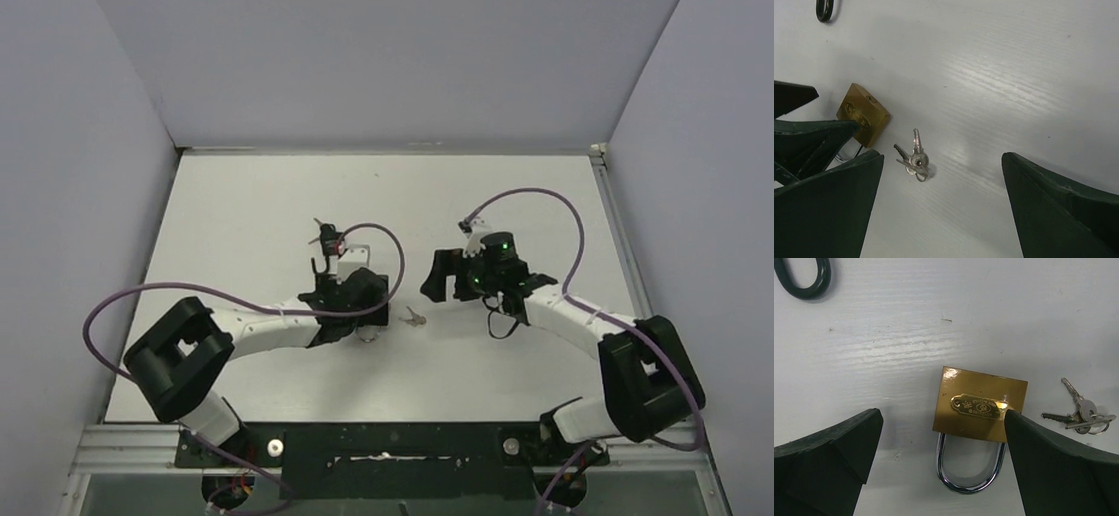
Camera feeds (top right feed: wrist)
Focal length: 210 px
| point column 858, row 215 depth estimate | 109mm |
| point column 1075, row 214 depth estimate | 66mm |
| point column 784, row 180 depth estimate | 173mm |
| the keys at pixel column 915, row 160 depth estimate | 231mm |
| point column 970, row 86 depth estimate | 208mm |
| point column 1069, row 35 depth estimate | 172mm |
